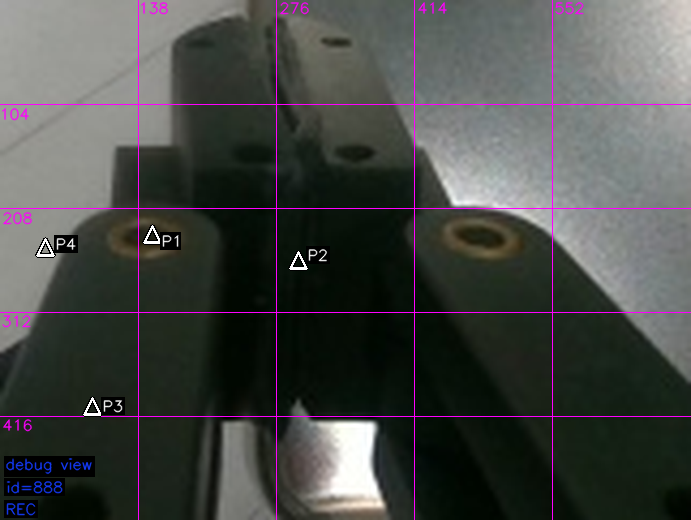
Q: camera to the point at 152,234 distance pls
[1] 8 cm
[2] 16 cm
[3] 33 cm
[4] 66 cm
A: [1]
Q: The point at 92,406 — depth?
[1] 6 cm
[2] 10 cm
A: [1]
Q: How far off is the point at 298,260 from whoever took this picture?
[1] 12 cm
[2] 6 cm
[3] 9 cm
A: [3]
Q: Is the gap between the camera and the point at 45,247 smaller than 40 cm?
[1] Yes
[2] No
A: [1]
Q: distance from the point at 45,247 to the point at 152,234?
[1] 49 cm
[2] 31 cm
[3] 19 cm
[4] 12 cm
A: [4]
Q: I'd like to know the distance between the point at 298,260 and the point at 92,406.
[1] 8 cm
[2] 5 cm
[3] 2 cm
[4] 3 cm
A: [4]
